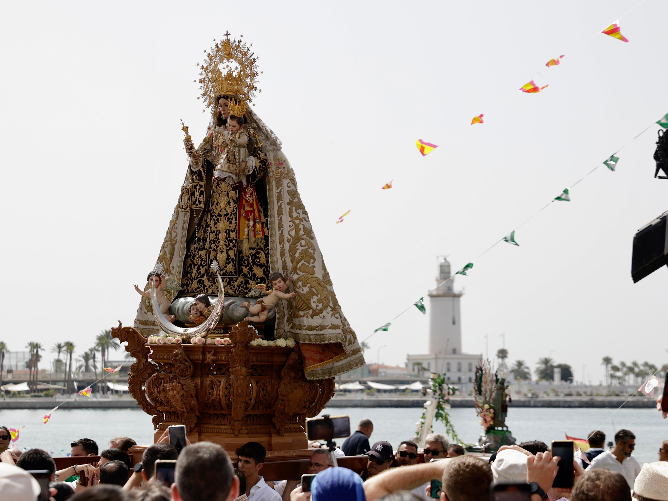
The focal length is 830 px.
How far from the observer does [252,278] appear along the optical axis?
10.2 metres

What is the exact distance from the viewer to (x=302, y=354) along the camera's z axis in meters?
9.83

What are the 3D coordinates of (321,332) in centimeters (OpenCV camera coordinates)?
(-14, 96, 970)

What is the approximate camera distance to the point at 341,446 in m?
9.99

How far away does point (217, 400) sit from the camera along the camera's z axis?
948 centimetres

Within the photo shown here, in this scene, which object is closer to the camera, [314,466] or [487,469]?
[487,469]

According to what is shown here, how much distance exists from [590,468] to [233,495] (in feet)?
6.48

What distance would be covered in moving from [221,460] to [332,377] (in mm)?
6345

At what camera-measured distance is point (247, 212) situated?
10.3 m

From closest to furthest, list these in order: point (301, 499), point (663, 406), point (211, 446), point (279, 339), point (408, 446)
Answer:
point (211, 446), point (663, 406), point (301, 499), point (408, 446), point (279, 339)

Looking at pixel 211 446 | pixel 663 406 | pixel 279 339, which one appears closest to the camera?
pixel 211 446

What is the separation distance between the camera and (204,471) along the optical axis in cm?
359

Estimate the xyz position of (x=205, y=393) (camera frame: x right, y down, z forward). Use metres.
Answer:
(-1.48, 1.65, 9.55)

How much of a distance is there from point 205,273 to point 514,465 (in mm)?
6398

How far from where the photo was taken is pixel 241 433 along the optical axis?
9.43 metres

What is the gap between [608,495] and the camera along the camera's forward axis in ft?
12.0

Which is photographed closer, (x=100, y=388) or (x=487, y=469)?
(x=487, y=469)

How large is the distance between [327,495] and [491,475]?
79 centimetres

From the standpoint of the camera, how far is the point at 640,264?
5948 millimetres

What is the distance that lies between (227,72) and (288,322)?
10.6 ft

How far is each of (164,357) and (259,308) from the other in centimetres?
130

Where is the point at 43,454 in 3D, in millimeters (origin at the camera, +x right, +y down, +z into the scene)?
(-1919, 1347, 5480)
